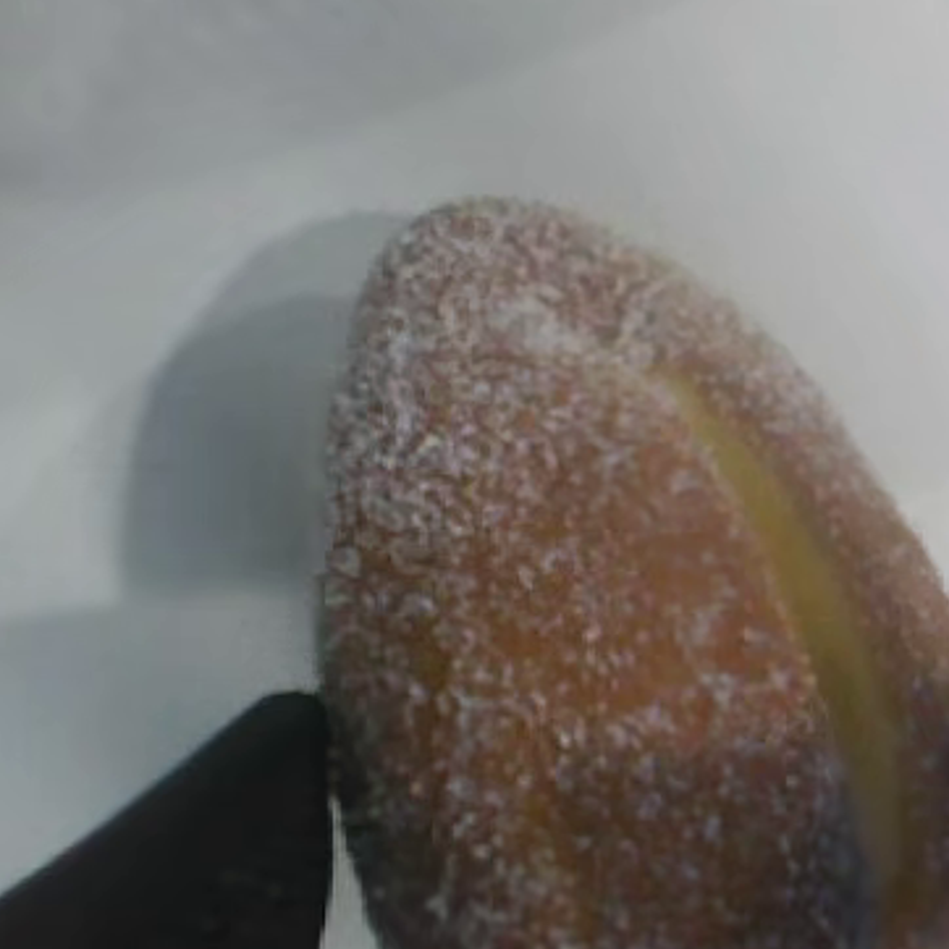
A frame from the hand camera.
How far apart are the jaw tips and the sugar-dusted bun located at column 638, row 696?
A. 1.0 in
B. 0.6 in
A.

